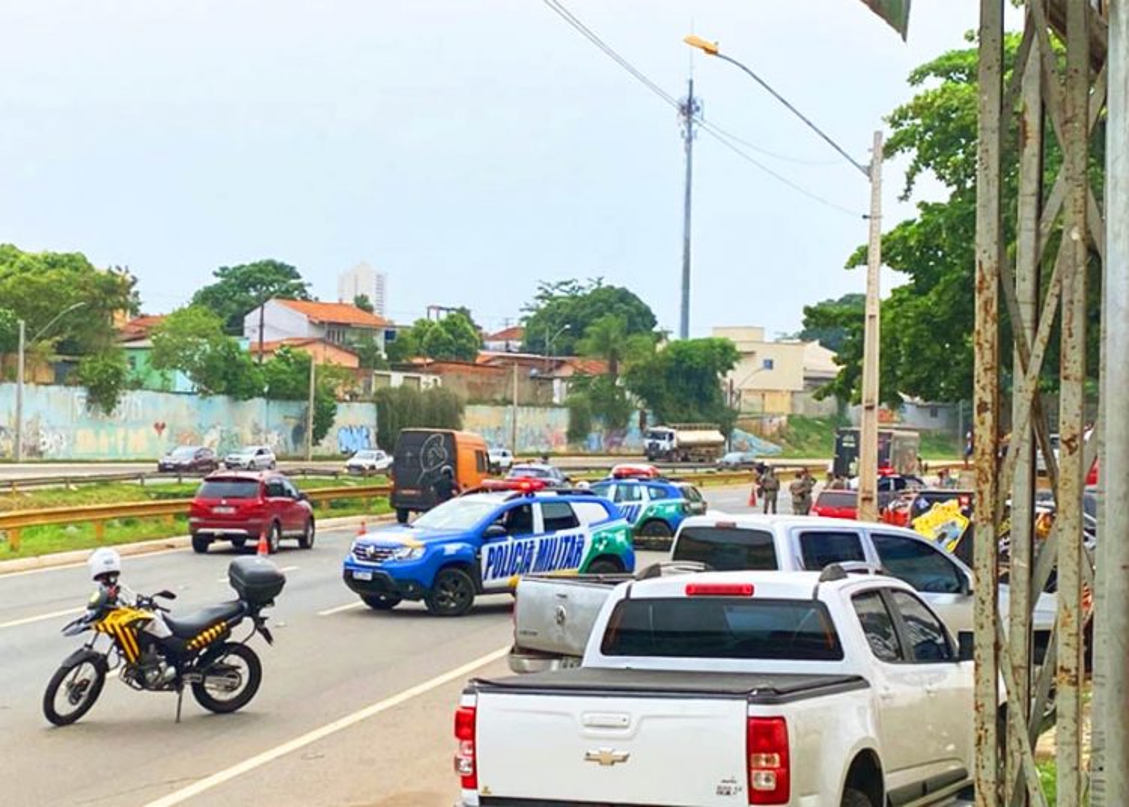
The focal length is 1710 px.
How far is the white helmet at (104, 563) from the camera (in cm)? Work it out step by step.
Opposite edges: (107, 547), (107, 583)
Actual size ≈ 29.3 cm
Apparent size = 583 - 547 = 36 px
Distance = focal length * actual size / apparent size = 1710 * 29.3 / 36 = 1391.8 cm
